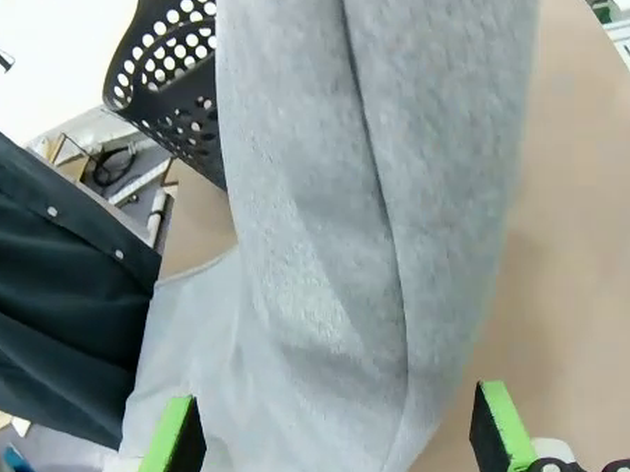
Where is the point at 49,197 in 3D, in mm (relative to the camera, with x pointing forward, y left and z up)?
(519, 301, 44)

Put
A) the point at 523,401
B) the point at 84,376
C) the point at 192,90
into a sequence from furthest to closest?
1. the point at 84,376
2. the point at 192,90
3. the point at 523,401

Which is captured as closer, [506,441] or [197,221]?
[506,441]

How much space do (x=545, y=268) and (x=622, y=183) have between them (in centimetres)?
11.4

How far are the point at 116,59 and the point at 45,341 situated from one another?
13.04 inches

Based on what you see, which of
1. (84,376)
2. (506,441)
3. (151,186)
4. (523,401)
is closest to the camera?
(506,441)

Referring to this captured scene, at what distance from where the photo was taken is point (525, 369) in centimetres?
36.2

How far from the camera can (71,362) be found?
49.3 cm

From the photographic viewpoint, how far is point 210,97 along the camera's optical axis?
0.429 metres

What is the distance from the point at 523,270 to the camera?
1.328ft

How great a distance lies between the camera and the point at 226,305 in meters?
0.509

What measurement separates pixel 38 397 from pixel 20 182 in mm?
245

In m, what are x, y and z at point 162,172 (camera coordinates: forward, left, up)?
(2.029, 0.633, 0.266)

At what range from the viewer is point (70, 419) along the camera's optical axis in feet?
1.691

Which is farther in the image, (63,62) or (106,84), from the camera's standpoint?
(63,62)

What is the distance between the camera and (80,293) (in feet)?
1.726

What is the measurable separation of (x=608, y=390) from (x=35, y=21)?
2.150m

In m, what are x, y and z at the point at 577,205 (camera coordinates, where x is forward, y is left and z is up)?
(0.410, -0.235, 0.027)

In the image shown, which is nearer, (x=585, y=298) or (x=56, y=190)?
(x=585, y=298)

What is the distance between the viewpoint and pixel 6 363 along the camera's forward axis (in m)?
0.458

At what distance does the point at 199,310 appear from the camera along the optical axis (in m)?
0.527

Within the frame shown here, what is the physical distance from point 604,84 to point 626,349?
0.285 metres

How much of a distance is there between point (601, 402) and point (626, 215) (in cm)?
16.4
